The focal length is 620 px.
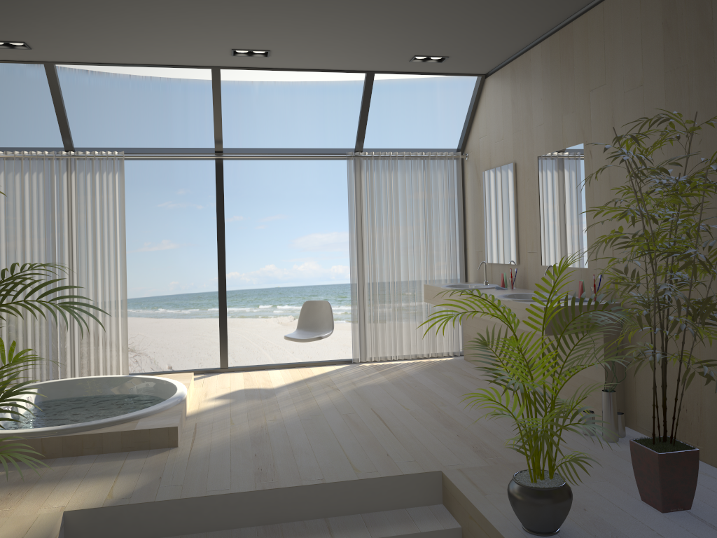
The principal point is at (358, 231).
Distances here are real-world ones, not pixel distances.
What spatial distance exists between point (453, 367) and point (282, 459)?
8.95 feet

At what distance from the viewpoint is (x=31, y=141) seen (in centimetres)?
1404

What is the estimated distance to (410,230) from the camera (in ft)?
20.4

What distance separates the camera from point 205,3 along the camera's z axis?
155 inches

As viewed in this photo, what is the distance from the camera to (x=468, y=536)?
9.42 feet

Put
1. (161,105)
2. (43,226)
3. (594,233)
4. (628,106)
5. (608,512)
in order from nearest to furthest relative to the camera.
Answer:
(608,512), (628,106), (594,233), (43,226), (161,105)

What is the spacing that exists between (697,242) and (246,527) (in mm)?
2444

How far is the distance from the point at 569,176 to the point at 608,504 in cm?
238

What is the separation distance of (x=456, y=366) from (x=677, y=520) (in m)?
3.33

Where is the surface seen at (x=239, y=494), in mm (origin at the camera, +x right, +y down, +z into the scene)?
(-578, 1277, 3018)

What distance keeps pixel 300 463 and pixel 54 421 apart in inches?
79.7

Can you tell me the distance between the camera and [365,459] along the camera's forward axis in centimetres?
344

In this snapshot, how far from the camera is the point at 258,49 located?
4.90m

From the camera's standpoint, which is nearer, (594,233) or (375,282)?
(594,233)

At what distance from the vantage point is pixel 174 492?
3.04 metres

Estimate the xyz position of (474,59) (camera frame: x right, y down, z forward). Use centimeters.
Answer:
(100, -149, 536)

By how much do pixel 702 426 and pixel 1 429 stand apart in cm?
432

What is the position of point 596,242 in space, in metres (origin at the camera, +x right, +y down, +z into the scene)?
(1.11, 0.05, 2.88)

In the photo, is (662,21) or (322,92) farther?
(322,92)

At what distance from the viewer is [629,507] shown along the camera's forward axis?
8.96 ft

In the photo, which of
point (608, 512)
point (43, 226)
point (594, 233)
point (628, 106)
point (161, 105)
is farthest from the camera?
point (161, 105)

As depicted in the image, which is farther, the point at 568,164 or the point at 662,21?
the point at 568,164

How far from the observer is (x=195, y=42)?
4.69m
